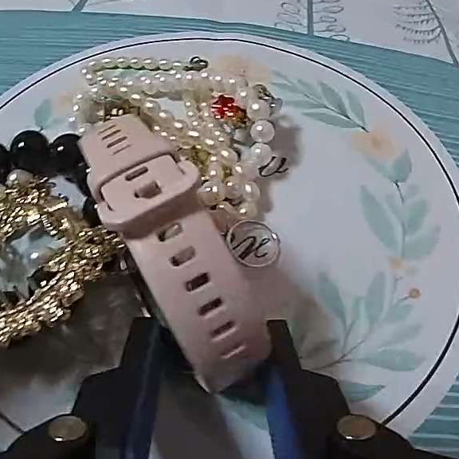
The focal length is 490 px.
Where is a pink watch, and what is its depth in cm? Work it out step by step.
Location: (143, 190)
Edge pixels: (138, 268), (217, 228)
Size in the image = sqrt((217 - 138)^2 + (268 - 228)^2) = 89 px
True size ≈ 2.0 cm
Distance = focal length * true size / size in the image = 490 * 2.0 / 89 = 11.0 cm
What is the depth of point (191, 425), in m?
0.118
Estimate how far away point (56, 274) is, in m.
0.127
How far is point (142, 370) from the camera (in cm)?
9.6
